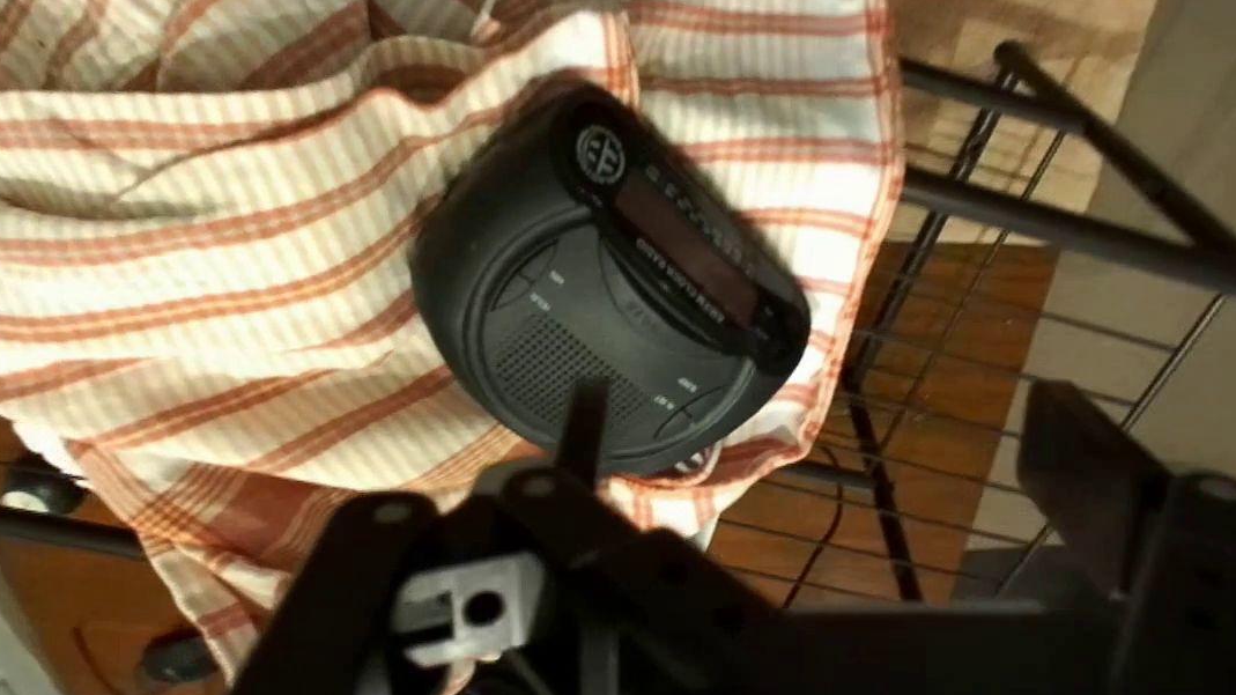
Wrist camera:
The physical width of the black alarm clock comes out to 13.7 centimetres.
The actual distance between the black alarm clock located at (614, 287) and the crumpled striped cloth located at (198, 287) is close to 12.9 centimetres.
